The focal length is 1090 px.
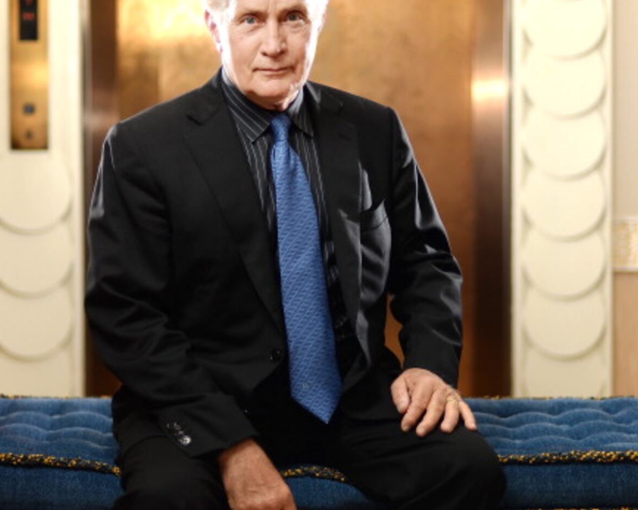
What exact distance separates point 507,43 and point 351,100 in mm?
1849

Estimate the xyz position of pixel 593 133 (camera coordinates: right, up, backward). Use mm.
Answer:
(1044, 462, -4168)

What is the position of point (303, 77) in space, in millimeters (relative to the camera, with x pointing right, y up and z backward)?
(-34, 384, -2351)

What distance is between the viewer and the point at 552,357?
425 cm

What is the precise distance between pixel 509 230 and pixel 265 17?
219 cm

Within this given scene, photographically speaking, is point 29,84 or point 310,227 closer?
point 310,227

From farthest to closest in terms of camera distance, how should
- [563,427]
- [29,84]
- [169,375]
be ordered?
[29,84]
[563,427]
[169,375]

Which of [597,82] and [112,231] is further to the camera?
[597,82]

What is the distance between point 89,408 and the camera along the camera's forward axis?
108 inches

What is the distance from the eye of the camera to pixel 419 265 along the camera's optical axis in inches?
97.6

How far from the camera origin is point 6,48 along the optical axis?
4.07 metres

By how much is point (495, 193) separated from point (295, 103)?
2.09m

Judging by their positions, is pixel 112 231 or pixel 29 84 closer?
pixel 112 231

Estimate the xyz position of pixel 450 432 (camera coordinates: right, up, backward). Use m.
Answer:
(0.26, -0.35, -2.19)

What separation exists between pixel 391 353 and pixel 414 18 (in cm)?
229

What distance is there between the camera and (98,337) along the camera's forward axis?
2.23 meters

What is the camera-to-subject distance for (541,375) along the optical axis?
4271mm

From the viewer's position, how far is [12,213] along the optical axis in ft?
13.5

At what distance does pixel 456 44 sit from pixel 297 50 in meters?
2.28

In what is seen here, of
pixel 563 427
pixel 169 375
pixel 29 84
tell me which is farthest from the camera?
pixel 29 84

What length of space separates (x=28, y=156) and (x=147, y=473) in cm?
235

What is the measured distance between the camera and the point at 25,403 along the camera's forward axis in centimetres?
278

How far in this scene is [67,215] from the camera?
13.6 feet
